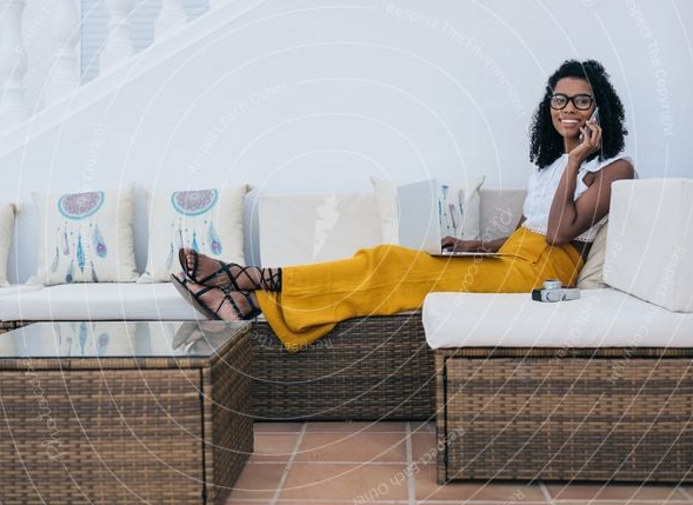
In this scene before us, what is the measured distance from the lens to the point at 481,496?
74.8 inches

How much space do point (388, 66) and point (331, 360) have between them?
4.60 ft

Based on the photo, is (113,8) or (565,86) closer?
(565,86)

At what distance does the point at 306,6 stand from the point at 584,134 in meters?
1.44

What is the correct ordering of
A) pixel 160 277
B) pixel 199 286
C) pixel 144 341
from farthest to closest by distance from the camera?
pixel 160 277 > pixel 199 286 > pixel 144 341

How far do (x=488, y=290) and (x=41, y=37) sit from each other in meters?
4.37

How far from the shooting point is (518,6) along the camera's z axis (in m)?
3.41

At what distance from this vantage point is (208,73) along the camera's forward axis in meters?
3.47

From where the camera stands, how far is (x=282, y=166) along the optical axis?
11.4 ft

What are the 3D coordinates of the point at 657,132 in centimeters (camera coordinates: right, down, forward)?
(124, -48, 340)

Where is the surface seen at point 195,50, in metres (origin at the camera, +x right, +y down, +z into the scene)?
(-0.62, -0.84, 3.47)

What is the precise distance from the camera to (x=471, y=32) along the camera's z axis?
11.2ft

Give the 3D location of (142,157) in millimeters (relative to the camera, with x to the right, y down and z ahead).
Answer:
(-837, -392, 3453)

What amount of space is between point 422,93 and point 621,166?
1.12m

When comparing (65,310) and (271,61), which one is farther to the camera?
(271,61)

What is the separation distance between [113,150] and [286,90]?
29.7 inches

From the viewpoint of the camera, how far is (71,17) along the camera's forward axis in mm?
3465

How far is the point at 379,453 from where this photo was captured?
227 cm

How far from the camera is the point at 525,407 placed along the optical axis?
1956 mm

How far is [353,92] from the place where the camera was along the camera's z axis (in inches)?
136

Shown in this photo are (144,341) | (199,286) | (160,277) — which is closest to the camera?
(144,341)

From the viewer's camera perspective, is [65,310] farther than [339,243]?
No

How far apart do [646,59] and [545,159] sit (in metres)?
0.74
